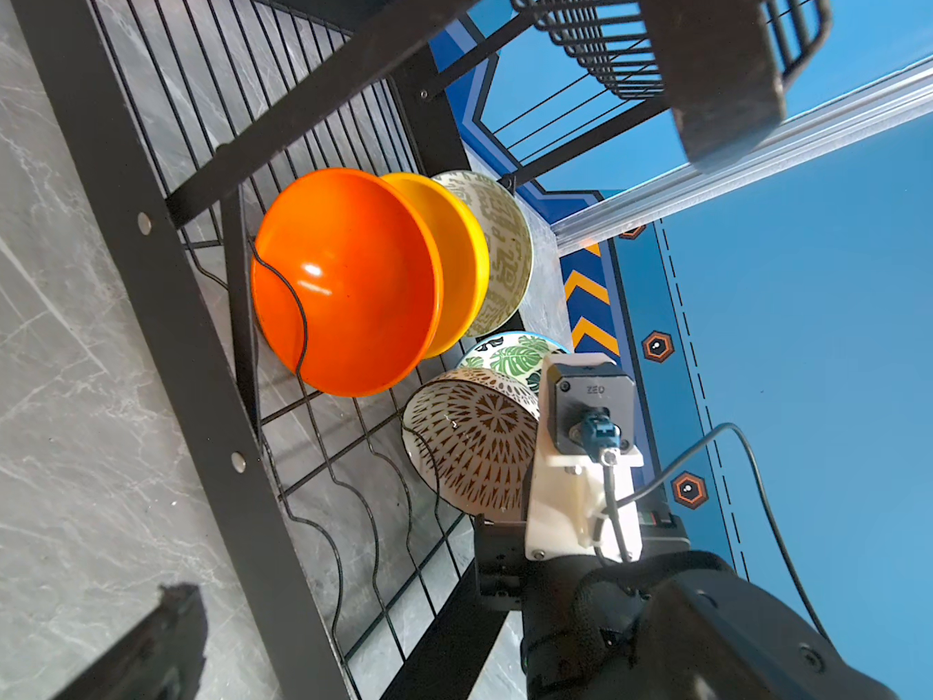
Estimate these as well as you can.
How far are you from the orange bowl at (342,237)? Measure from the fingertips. 8.0 in
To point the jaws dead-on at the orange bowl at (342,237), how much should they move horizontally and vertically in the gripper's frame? Left by 2.1 in / up by 0.9 in
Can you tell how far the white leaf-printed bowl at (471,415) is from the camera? 13.5 in
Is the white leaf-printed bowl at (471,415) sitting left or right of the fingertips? Right
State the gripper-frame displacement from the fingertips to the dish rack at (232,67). Left by 5.2 in / up by 4.1 in / forward by 11.1 in
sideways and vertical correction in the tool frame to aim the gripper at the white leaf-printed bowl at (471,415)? Right by 1.0 in / down by 4.3 in
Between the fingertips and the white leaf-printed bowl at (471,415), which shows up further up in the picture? The white leaf-printed bowl at (471,415)
